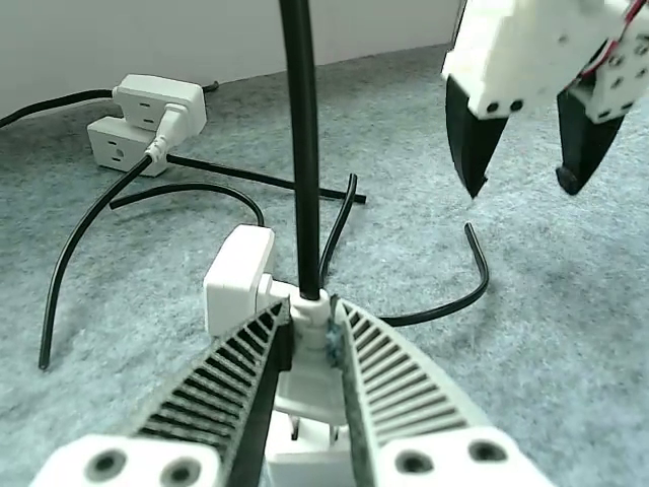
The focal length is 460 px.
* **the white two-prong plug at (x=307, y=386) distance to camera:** 128 mm.
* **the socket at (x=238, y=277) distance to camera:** 178 mm.
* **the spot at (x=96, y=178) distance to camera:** 300 mm.
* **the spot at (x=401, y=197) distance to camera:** 287 mm.
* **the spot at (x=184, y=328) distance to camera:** 195 mm.
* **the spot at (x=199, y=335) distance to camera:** 192 mm.
